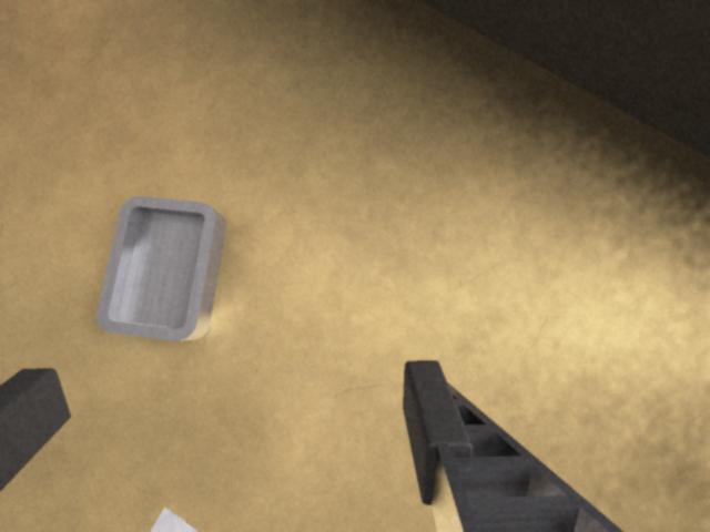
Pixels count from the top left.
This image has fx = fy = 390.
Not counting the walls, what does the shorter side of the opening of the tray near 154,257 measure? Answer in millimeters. ~43 mm.
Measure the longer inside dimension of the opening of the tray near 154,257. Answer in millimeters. ~64 mm.
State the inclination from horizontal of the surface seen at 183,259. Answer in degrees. ~0 degrees.
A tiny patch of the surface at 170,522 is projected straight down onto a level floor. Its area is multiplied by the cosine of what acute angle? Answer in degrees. ~0 degrees.
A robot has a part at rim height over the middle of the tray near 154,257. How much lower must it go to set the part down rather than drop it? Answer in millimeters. ~10 mm.
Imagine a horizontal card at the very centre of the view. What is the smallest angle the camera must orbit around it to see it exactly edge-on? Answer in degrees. ~80 degrees.
